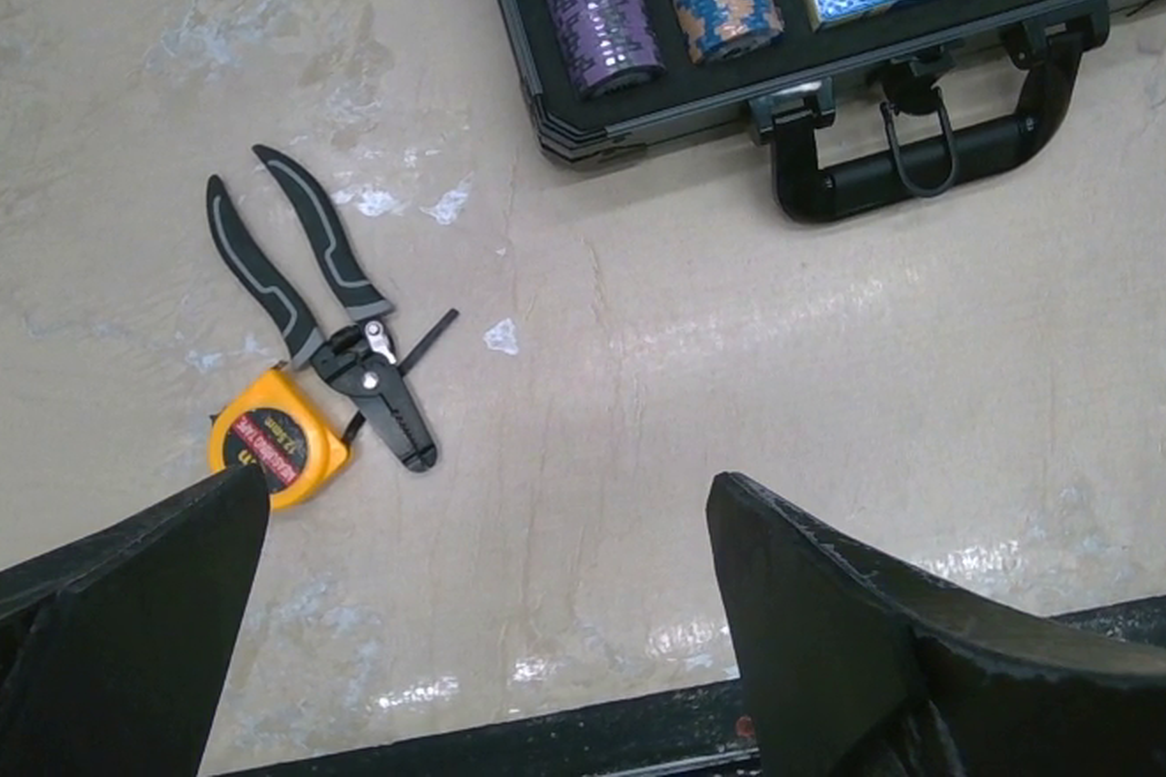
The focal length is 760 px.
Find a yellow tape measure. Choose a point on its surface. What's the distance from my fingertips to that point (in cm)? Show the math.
Where the fingertips would meet: pixel (485, 483), depth ≈ 14.8 cm
Yellow tape measure: pixel (272, 431), depth ≈ 35.1 cm
Ahead = object depth - fingertip depth = 35.1 - 14.8 = 20.3 cm
Right of the fingertips ≈ -10.8 cm
Down from the fingertips ≈ 1.0 cm
Distance = √(ahead² + right² + down²) = √(20.3² + (-10.8)² + 1.0²) = 23.0 cm
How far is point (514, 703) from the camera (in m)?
0.361
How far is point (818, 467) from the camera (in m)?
0.362
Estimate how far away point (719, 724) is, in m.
0.356
